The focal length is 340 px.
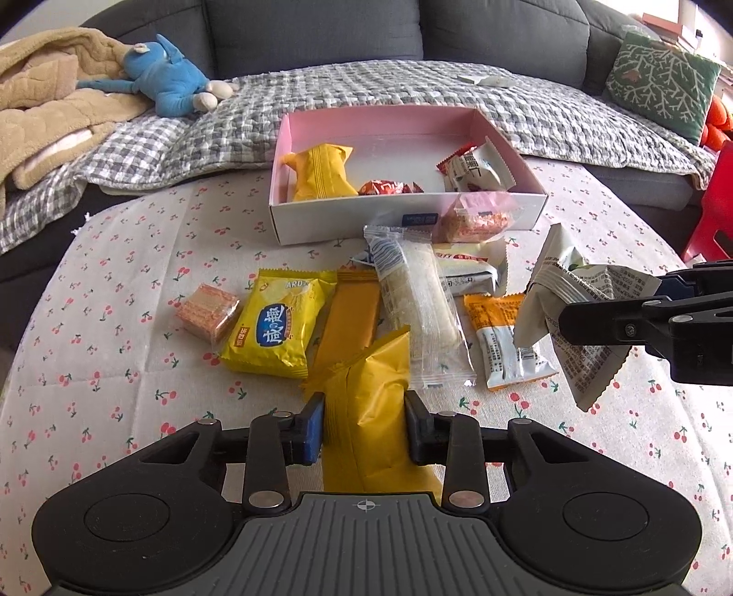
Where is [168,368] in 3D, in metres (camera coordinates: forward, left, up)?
(0.217, 0.144, -0.038)

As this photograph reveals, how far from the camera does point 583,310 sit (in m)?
0.123

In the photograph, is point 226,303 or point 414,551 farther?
point 226,303

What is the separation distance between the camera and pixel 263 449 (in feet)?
0.261

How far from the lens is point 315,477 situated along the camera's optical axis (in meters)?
0.169

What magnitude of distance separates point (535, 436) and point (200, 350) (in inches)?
8.73

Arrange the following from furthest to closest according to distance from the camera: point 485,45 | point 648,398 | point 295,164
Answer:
point 485,45
point 295,164
point 648,398

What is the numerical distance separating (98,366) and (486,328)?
11.83 inches

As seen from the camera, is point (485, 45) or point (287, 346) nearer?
point (287, 346)

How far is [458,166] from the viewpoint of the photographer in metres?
0.281

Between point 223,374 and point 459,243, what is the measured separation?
204 millimetres

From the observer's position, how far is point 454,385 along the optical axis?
199 millimetres

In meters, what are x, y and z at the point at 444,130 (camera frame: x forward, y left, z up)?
(0.400, -0.102, 0.248)

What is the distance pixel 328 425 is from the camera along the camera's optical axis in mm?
127

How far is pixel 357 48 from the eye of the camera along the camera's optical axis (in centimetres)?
67.9

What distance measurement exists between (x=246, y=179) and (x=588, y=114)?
23.66 inches

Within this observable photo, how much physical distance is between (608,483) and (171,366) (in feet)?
0.837

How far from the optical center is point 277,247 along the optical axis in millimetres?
302

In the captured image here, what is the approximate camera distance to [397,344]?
0.458 feet

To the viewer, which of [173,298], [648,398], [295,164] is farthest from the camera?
[295,164]

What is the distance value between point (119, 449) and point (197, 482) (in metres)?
0.179

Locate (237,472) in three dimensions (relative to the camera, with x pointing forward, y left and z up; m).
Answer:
(0.170, 0.074, -0.088)

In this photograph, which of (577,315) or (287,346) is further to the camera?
(287,346)
